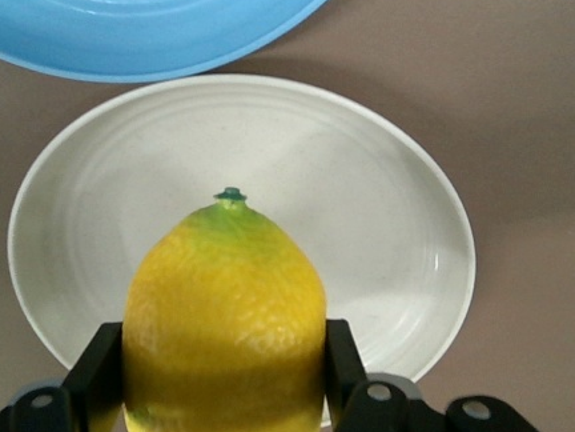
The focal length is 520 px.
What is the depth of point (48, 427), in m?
0.101
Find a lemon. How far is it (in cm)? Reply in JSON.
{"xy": [224, 323], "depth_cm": 12.1}
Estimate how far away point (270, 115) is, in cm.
18.3
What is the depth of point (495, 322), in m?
0.245
